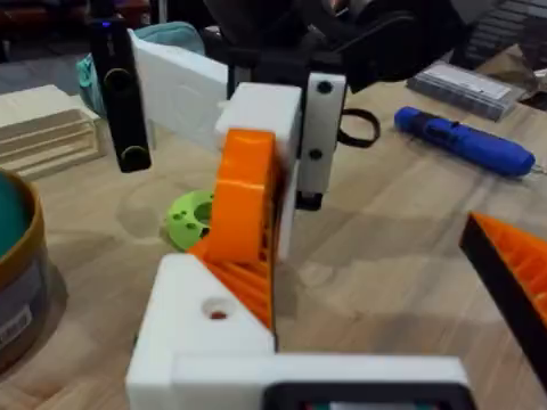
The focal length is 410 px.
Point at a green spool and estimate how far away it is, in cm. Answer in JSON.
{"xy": [188, 214], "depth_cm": 40.5}
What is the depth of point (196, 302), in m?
0.112
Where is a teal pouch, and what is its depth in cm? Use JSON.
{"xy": [176, 33], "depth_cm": 63.9}
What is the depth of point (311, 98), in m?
0.213
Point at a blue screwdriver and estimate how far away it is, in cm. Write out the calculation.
Position in the image: (479, 147)
Endpoints: (395, 118), (533, 167)
Size in the image = √((533 − 395)² + (167 − 118)²) = 146 px
True size ≈ 20.3 cm
Distance from the camera = focal length × true size ÷ size in the image = 410 × 20.3 ÷ 146 = 57.0 cm
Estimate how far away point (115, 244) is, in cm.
39.1
